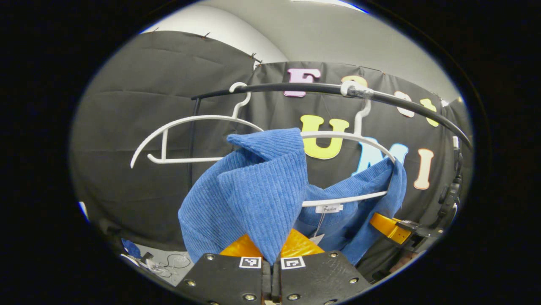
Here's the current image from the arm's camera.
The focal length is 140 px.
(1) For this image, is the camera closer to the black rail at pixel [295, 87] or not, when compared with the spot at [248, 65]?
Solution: yes
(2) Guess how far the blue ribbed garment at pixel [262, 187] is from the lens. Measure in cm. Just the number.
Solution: 9.1
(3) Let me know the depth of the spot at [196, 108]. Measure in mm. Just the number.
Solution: 395
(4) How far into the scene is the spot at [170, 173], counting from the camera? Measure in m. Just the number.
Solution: 0.708
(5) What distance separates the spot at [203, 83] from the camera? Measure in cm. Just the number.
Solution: 80.1
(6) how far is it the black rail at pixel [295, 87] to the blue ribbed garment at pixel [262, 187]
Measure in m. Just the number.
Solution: 0.201
